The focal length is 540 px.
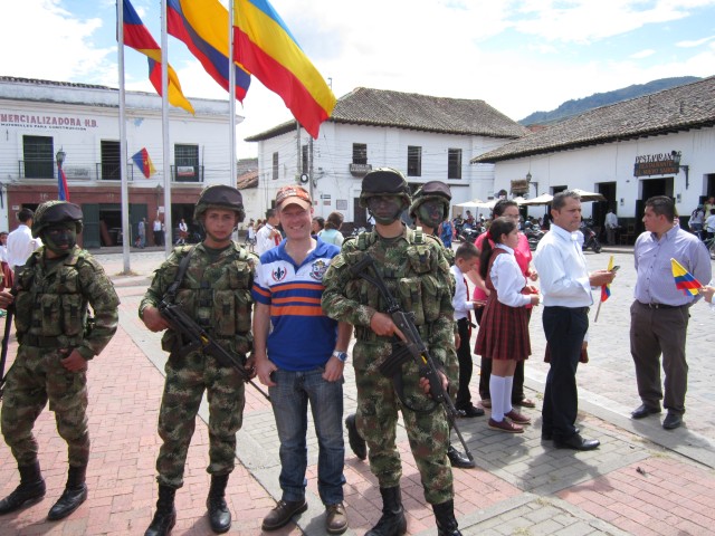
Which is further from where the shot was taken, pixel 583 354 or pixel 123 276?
pixel 123 276

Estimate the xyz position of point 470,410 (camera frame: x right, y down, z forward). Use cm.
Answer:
(104, 130, 490)

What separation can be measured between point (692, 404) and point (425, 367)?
12.3 ft

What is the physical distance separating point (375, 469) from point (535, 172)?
2889 cm

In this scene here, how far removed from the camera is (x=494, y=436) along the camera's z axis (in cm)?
448

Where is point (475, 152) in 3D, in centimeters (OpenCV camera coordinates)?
(824, -808, 3750)

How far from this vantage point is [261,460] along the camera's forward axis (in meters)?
4.06

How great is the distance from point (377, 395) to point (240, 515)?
4.03 feet

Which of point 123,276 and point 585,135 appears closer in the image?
point 123,276

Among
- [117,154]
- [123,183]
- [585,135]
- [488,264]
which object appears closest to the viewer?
[488,264]

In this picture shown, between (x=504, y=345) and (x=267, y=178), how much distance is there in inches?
1422

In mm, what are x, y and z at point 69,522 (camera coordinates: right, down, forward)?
(-1748, 1544, 3260)

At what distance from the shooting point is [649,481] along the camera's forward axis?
3.66 m

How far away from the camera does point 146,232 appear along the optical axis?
103ft

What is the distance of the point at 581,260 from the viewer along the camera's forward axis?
420 cm

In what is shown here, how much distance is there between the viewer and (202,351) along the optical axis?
3.13 meters

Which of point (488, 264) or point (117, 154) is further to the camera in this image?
point (117, 154)

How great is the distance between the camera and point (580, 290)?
13.3 ft

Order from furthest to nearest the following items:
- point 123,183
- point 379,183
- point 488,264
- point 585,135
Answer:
1. point 585,135
2. point 123,183
3. point 488,264
4. point 379,183

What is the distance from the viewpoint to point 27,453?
3422 millimetres

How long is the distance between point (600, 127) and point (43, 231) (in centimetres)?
2727

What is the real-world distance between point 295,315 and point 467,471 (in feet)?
6.05

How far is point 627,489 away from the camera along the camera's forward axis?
3564mm
